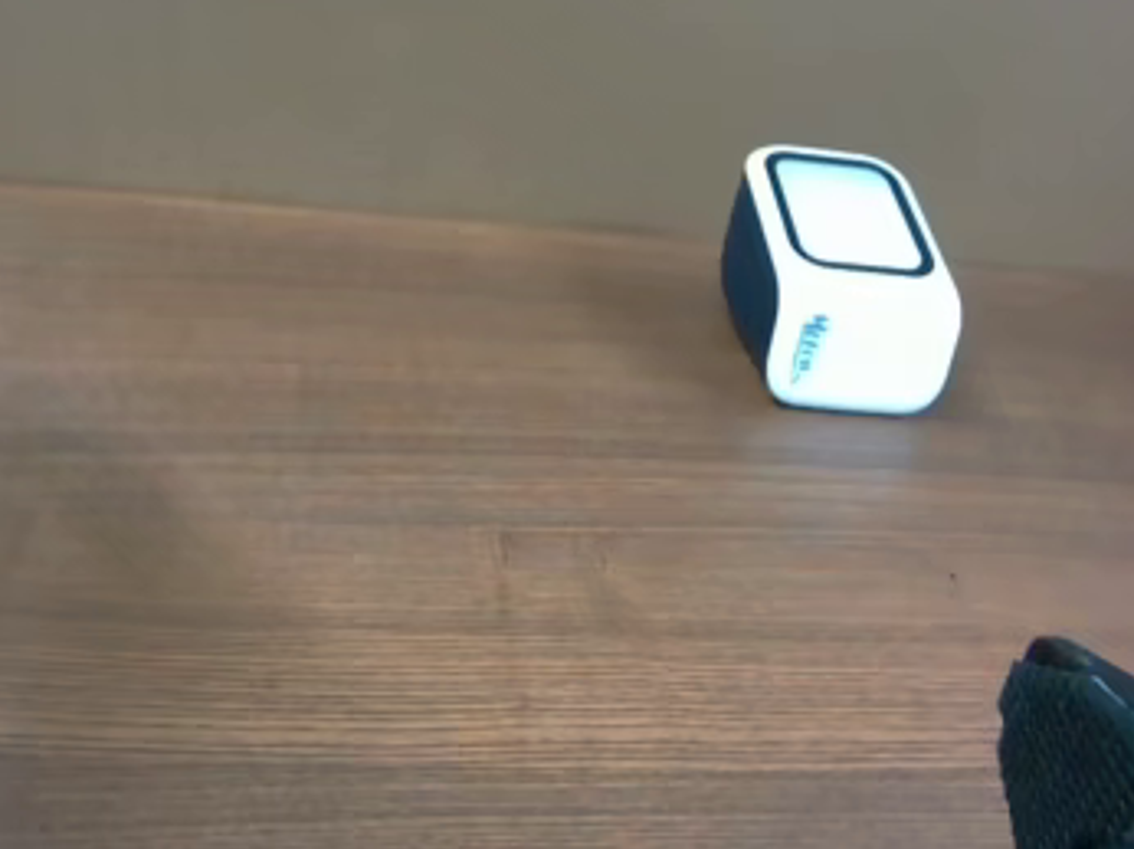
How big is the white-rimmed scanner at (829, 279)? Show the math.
True size ≈ 11.6 cm
Edge pixels: (721, 268), (956, 294)
Apparent size = √((956 − 721)² + (294 − 268)²) = 236 px
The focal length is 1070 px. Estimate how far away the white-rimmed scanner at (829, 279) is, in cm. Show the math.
Distance = focal length × true size / apparent size = 1070 × 11.6 / 236 = 52.6 cm
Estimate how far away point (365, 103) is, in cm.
60.8
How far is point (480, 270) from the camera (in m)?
0.585
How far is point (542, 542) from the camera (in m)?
0.395
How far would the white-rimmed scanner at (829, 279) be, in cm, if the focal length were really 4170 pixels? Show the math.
Distance = focal length × true size / apparent size = 4170 × 11.6 / 236 = 205.0 cm
